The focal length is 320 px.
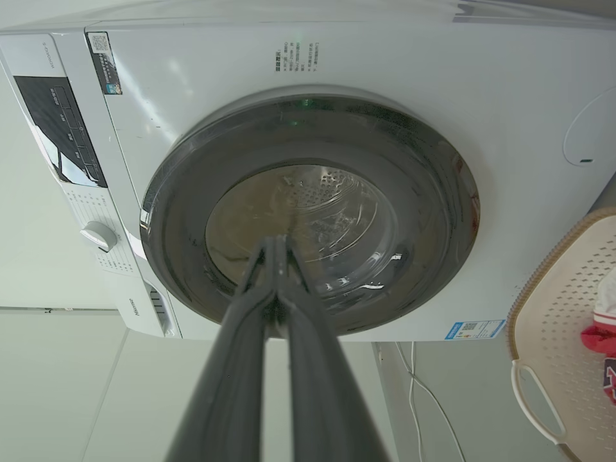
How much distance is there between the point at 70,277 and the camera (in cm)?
127.4

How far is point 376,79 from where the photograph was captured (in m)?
0.369

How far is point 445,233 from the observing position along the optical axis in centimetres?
46.9

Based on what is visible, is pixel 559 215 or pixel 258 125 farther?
pixel 559 215

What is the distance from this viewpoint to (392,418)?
130.5cm

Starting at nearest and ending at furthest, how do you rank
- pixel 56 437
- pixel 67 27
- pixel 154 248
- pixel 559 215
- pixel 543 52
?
pixel 67 27 < pixel 543 52 < pixel 154 248 < pixel 559 215 < pixel 56 437

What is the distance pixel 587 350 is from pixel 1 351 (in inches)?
74.52

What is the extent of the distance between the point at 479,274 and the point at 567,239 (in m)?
0.189

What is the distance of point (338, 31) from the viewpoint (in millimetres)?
333

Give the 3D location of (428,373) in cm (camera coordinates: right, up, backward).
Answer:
(41.7, -50.1, -116.7)

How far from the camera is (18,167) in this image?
942 mm

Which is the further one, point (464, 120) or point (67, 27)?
point (464, 120)

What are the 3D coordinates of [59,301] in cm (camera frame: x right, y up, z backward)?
(-116.4, -33.2, -136.2)

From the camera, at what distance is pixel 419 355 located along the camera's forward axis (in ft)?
4.019

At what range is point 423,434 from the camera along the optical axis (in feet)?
3.937

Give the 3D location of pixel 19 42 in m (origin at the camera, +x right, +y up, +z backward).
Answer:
(-0.317, 0.209, -0.305)

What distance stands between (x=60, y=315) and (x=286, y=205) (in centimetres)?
147.2

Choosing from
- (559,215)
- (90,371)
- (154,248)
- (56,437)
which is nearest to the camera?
(154,248)

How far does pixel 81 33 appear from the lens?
306 millimetres

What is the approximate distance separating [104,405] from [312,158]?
1250mm

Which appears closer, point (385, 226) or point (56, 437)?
point (385, 226)

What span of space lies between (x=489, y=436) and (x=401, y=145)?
84.0cm

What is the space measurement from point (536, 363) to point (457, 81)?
1.433ft
